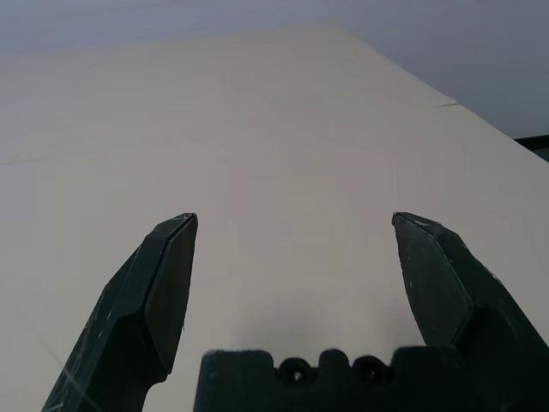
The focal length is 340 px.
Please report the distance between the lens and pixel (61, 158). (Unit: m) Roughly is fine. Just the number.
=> 0.38
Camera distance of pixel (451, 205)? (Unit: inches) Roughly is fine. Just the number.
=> 10
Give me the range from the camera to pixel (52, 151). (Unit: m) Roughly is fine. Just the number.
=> 0.39
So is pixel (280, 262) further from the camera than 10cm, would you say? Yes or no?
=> Yes
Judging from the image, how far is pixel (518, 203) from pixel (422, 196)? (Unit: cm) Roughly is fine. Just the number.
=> 7
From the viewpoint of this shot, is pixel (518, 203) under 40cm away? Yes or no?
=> Yes
